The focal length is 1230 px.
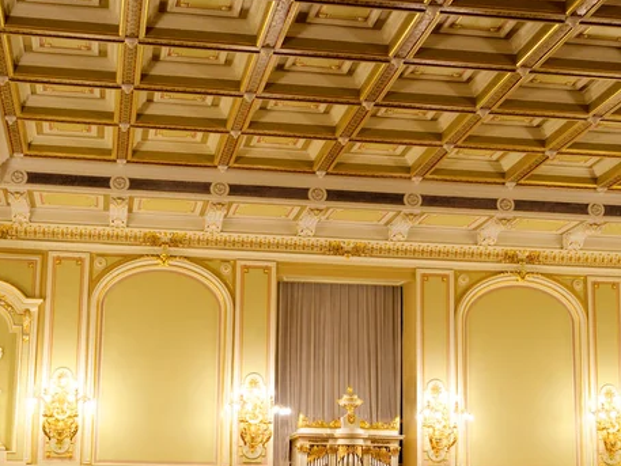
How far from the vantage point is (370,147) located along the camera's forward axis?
15.5 metres

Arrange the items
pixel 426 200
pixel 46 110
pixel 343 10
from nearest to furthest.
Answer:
pixel 343 10 → pixel 46 110 → pixel 426 200

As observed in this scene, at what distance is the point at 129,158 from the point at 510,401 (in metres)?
7.01

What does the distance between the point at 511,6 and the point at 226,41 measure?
2.71 metres

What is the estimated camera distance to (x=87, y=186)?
15.7m

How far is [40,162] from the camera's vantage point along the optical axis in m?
15.5

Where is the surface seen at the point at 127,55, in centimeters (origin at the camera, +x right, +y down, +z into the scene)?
(-178, -173, 1200)

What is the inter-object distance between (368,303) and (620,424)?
4.36 meters

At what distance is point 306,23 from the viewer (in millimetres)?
11788

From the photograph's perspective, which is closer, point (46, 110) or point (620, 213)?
point (46, 110)

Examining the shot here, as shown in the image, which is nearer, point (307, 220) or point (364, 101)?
point (364, 101)

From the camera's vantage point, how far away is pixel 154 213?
57.9 ft

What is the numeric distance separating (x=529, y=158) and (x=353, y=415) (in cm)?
498

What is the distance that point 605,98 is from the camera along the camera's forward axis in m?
13.0

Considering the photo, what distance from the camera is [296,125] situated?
14333mm

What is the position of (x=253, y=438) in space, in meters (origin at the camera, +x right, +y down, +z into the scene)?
(-0.81, 2.93, 17.56)

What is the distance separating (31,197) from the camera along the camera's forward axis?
54.6ft

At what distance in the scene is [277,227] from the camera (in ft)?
58.7

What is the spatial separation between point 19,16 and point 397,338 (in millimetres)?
10018

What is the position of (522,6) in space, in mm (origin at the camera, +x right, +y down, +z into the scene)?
(1854, -1985, 10746)

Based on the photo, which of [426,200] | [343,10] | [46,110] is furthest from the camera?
[426,200]

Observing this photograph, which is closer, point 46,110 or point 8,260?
point 46,110

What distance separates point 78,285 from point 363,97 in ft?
20.9
